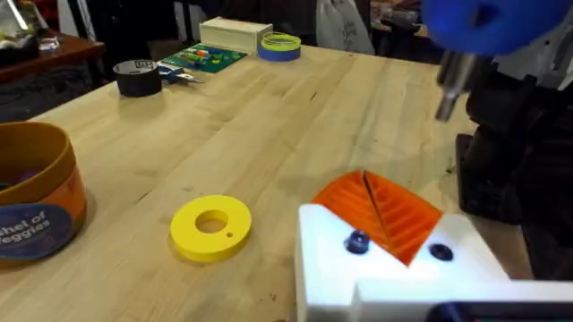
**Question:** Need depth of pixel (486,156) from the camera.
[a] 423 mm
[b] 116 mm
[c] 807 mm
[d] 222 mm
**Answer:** [a] 423 mm

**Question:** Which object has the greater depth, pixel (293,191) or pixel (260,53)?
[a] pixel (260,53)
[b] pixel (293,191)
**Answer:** [a] pixel (260,53)

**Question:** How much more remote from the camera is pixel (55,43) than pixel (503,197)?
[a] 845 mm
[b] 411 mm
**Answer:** [a] 845 mm

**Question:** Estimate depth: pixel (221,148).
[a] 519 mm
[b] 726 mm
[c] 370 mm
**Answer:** [a] 519 mm

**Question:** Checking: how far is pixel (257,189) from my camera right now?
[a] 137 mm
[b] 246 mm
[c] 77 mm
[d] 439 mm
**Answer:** [d] 439 mm

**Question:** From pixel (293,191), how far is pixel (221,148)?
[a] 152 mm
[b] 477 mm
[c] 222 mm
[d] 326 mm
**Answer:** [a] 152 mm

